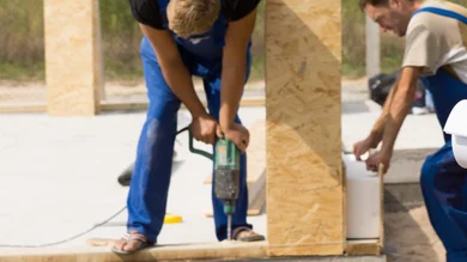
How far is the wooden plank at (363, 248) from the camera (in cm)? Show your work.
Opposite edges: (344, 248), (383, 248)
Physical size ≈ 21.7 cm
Size in pixels = 383 - 344 = 39 px
Focal length ≈ 1920 px
Distance = focal length · physical size / size in pixels = 1920 · 21.7 / 39 = 1068.3 cm
